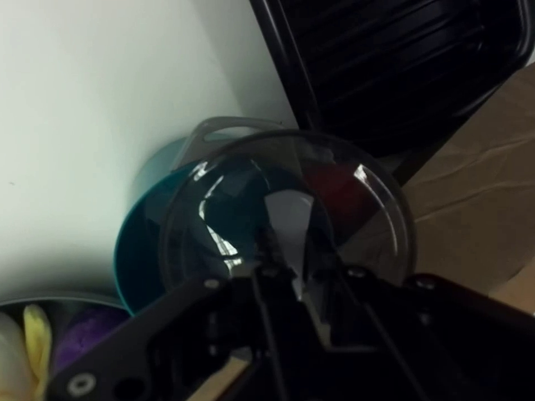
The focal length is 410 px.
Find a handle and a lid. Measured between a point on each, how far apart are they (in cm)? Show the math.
Handle: at (200, 146), depth ≈ 19.3 cm
Lid: at (290, 183), depth ≈ 17.4 cm
Gap in the image plane ≈ 4.2 cm
Depth gap = 19.3 − 17.4 = 1.9 cm
Distance = √(gap in the image plane² + depth gap²) = √(4.2² + 1.9²) = 4.6 cm
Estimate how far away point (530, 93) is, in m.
0.19
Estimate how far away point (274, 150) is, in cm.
17.3
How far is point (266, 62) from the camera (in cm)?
25.9
